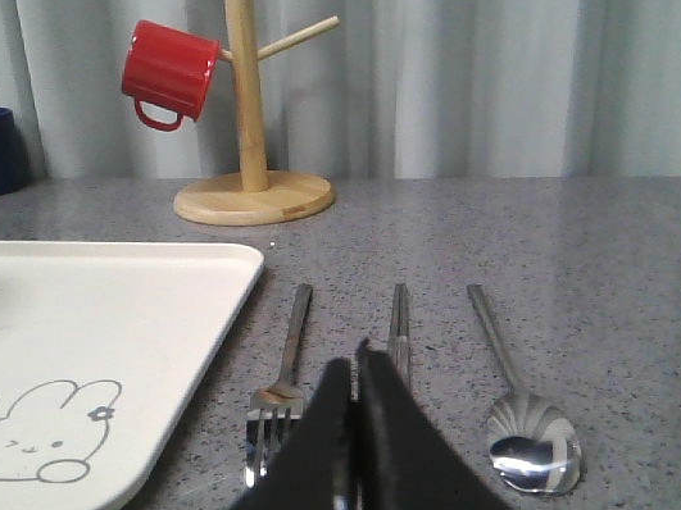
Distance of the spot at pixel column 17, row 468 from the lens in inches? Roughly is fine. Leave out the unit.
10

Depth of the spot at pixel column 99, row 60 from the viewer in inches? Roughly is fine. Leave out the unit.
26

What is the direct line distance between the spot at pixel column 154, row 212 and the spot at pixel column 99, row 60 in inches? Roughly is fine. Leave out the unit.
8

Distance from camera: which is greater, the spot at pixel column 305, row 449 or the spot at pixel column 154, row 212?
spot at pixel column 154, row 212

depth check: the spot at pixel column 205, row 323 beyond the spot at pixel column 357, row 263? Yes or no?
no

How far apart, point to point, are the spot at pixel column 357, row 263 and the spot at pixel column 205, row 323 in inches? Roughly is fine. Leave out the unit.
5

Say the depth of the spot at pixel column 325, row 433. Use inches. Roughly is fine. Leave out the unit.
3

